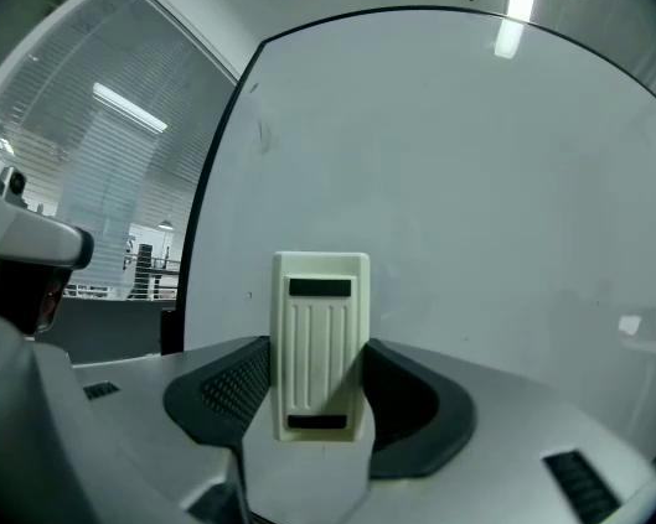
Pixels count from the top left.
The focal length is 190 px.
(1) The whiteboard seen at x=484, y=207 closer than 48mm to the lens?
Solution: no
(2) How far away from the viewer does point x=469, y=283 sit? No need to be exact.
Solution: 117mm
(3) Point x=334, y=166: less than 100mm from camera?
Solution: no
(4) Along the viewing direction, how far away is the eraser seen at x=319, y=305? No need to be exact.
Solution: 94mm
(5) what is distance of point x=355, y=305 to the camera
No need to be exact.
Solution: 96mm
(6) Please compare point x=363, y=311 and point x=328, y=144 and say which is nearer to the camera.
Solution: point x=363, y=311
